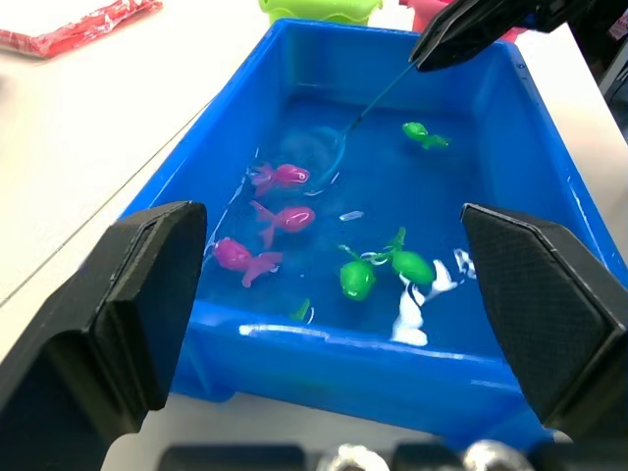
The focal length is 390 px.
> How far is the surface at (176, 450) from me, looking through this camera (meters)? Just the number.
0.045
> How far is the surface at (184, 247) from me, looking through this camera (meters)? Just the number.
0.080
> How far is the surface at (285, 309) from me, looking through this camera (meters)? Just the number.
0.195
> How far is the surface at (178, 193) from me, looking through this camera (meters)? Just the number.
0.181
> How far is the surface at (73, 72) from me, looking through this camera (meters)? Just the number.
0.419
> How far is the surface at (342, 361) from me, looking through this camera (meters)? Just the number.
0.124
